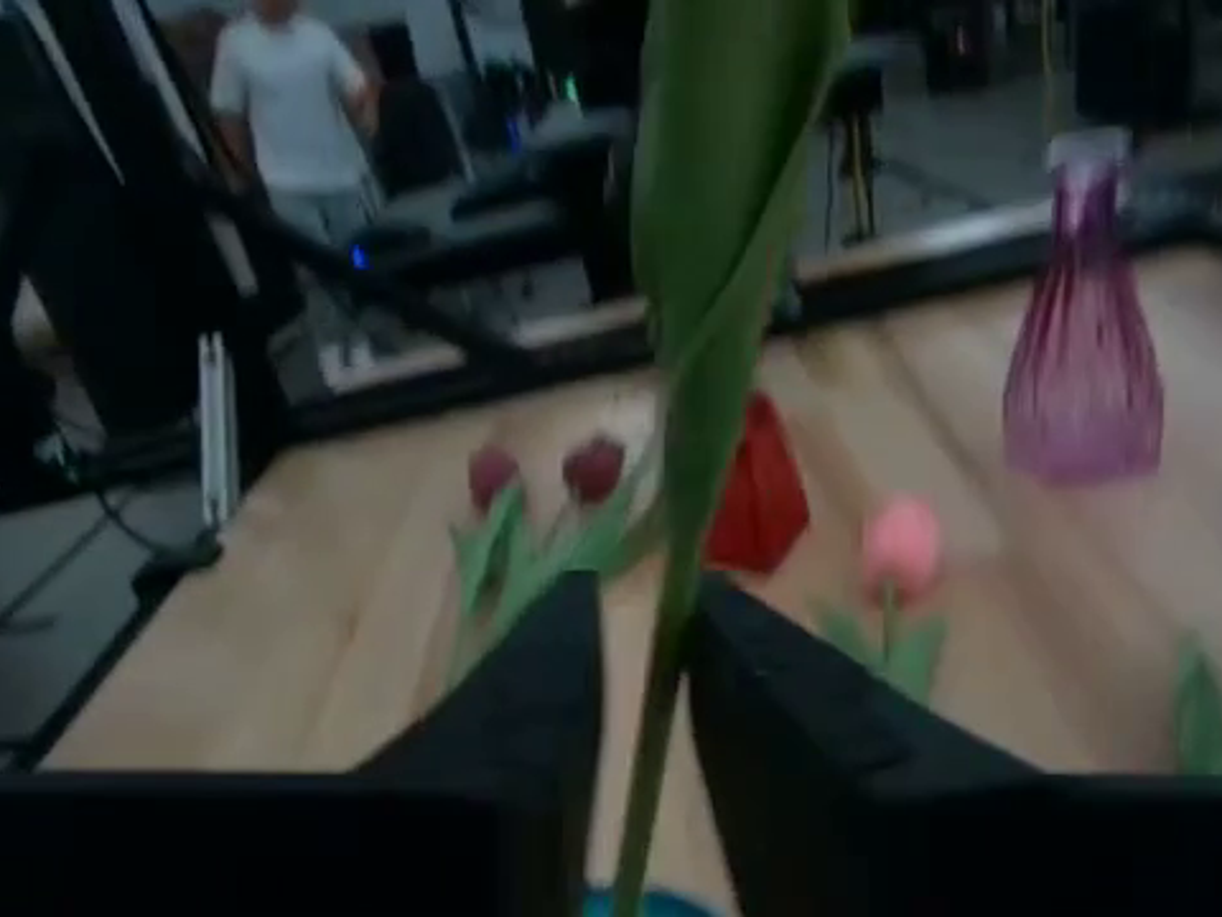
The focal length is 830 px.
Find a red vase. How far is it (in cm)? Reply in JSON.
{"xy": [762, 513], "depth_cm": 37.6}
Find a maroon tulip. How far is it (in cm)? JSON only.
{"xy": [594, 467], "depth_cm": 48.1}
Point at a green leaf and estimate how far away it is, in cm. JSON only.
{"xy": [1205, 737], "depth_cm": 25.2}
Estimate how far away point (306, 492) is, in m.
0.604
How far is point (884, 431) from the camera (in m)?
0.471
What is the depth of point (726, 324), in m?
0.081
